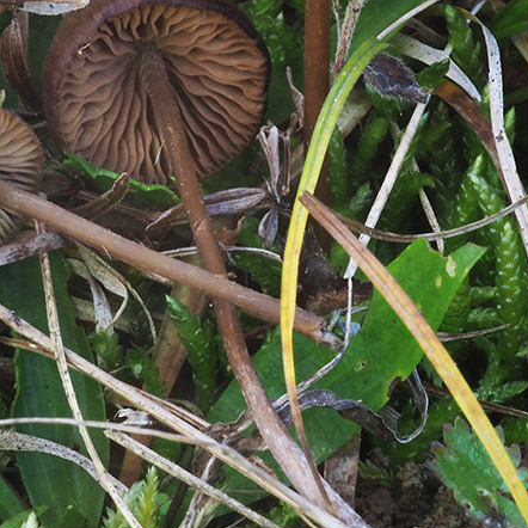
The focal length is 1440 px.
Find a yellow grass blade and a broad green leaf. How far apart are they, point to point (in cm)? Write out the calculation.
Yellow grass blade: pixel (299, 207), depth ≈ 13.9 cm
Broad green leaf: pixel (50, 400), depth ≈ 15.3 cm
Offset across the image ≈ 3.3 cm
Depth offset = 15.3 - 13.9 = 1.4 cm
Total distance = √(offset across the image² + depth offset²) = √(3.3² + 1.4²) = 3.6 cm
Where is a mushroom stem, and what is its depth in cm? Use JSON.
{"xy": [214, 263], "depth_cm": 15.3}
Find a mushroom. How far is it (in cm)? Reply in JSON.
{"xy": [172, 122], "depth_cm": 16.1}
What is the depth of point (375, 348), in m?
0.142
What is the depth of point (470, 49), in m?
0.164
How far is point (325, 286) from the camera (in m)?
0.150
